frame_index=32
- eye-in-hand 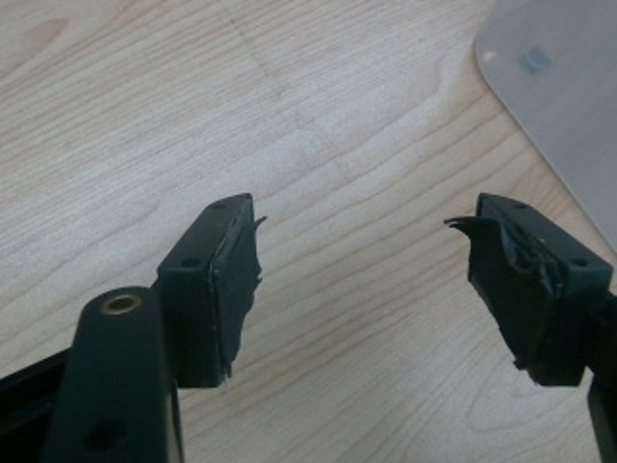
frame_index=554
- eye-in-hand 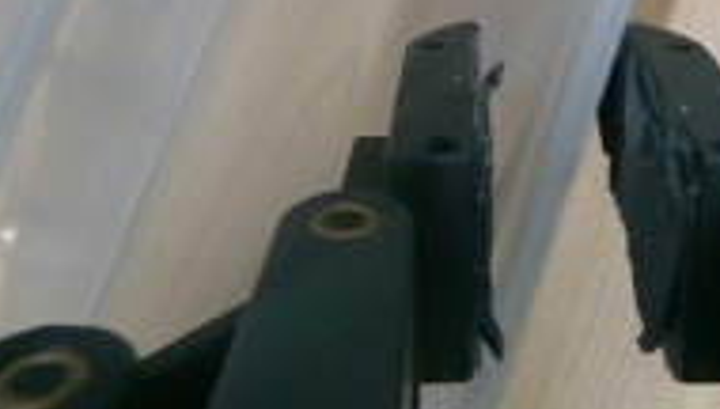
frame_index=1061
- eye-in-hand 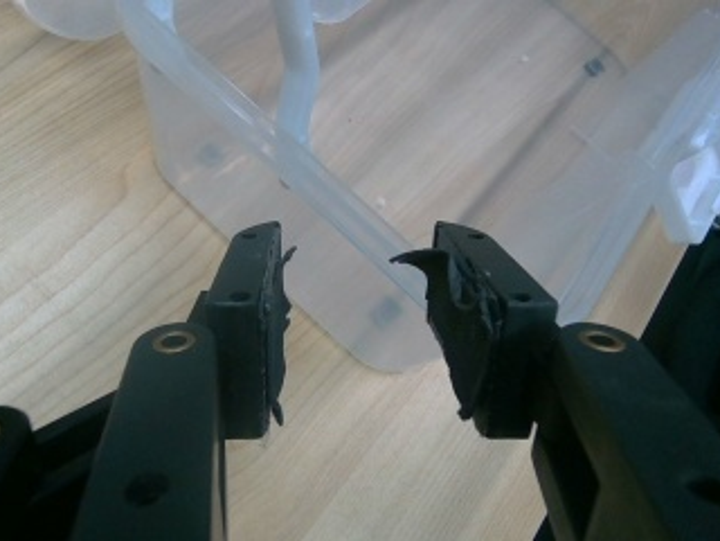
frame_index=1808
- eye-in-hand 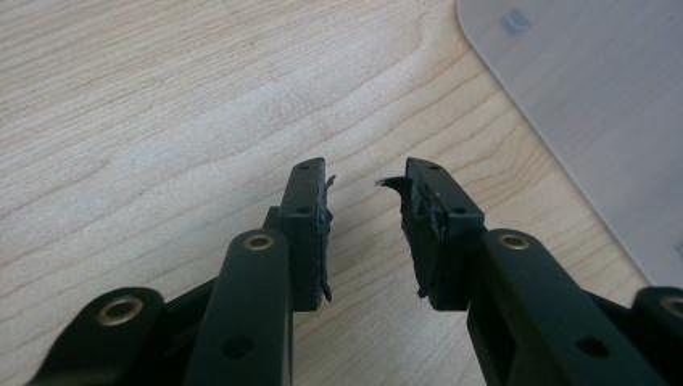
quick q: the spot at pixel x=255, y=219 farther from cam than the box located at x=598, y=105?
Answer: no
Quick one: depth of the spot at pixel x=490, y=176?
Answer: ~13.5 cm
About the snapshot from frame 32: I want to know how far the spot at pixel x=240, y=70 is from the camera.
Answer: ~18.0 cm
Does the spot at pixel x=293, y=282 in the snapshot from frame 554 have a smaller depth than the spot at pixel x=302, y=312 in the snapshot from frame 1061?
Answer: yes
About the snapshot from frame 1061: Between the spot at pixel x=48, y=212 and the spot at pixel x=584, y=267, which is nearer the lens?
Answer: the spot at pixel x=584, y=267
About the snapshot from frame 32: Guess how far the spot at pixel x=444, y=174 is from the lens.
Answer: ~16.8 cm
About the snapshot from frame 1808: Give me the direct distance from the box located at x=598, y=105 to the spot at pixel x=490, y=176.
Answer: ~6.3 cm
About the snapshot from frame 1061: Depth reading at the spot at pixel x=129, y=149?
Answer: ~23.3 cm
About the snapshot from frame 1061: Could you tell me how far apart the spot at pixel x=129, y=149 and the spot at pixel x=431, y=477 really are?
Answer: ~21.1 cm
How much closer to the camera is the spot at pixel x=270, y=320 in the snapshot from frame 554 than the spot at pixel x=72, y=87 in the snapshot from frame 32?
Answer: 11.2 cm
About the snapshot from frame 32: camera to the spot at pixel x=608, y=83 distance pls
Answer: ~17.6 cm
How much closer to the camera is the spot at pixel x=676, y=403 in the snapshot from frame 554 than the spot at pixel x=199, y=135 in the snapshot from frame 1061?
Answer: 3.8 cm
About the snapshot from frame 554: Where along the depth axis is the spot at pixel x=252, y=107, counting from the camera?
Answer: ~19.1 cm
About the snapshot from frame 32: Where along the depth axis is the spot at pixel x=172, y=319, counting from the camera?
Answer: ~8.0 cm
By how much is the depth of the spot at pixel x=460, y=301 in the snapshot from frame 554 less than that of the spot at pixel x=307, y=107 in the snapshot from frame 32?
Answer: 9.3 cm
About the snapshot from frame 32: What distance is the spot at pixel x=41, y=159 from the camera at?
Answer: ~17.0 cm
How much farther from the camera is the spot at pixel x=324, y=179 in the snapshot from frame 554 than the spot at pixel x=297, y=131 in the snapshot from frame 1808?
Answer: 6.0 cm
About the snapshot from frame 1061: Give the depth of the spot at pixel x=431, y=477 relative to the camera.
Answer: ~22.3 cm
